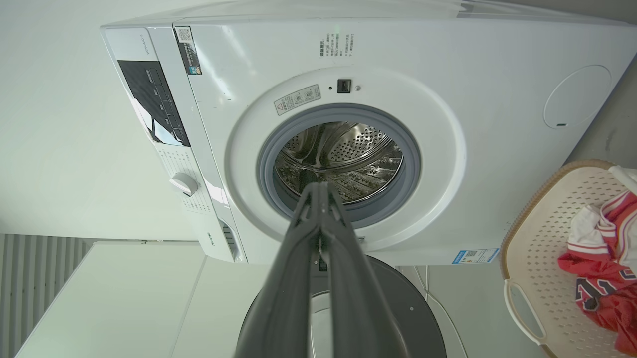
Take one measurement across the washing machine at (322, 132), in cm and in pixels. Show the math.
True size ≈ 81.5 cm
Endpoints: (145, 132), (583, 132)
Apparent size = 583 − 145 = 438 px
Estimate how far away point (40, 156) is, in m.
1.137
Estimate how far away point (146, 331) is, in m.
1.096
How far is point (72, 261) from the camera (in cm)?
153.8
